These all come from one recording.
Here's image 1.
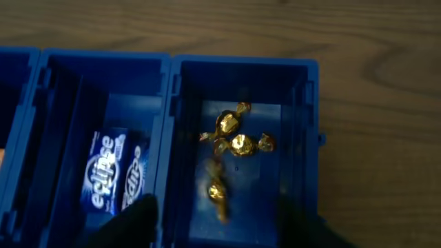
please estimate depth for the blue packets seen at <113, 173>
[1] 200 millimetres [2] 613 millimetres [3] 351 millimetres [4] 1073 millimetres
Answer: 1
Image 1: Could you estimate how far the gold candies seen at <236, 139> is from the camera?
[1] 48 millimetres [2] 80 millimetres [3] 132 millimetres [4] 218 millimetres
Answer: 4
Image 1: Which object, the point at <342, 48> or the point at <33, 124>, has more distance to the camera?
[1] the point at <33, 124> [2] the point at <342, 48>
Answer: 2
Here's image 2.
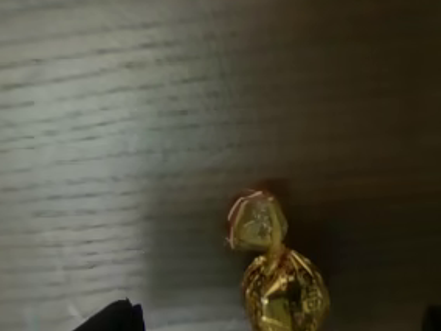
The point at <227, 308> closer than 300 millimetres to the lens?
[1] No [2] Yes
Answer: 2
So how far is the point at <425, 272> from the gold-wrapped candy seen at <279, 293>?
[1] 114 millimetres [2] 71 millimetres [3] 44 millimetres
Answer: 3
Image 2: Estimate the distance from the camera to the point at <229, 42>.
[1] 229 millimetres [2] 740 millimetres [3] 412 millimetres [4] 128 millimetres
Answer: 4
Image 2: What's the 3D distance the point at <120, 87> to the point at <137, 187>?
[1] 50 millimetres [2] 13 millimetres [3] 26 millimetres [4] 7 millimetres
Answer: 3
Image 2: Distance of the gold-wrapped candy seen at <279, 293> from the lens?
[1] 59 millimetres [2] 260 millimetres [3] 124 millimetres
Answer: 3
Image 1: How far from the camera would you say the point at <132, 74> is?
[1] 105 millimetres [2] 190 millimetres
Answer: 2
